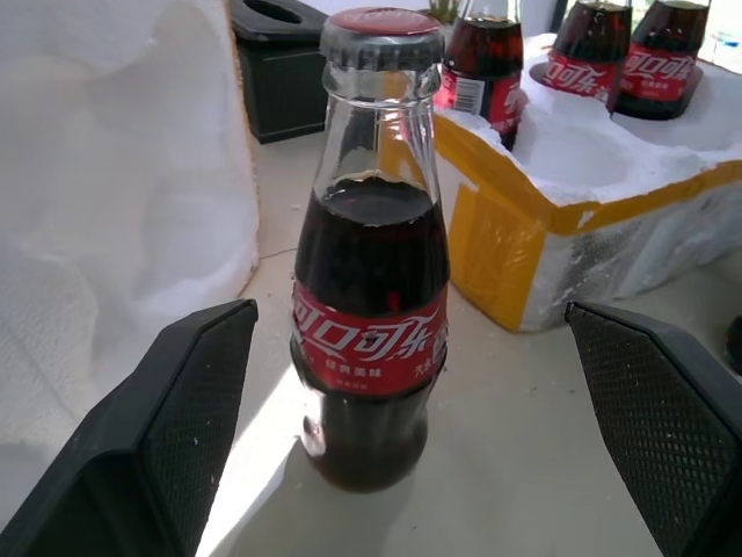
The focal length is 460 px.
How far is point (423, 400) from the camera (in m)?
0.178
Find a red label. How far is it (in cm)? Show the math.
Pixel: (356, 354)
Endpoints: (296, 337), (445, 344)
Size in the image = sqrt((445 - 296)^2 + (344 - 337)^2) = 149 px
Physical size: about 5.2 cm
Depth = focal length * physical size / size in the image = 460 * 5.2 / 149 = 16.1 cm
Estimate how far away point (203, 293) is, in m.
0.253
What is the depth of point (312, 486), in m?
0.200
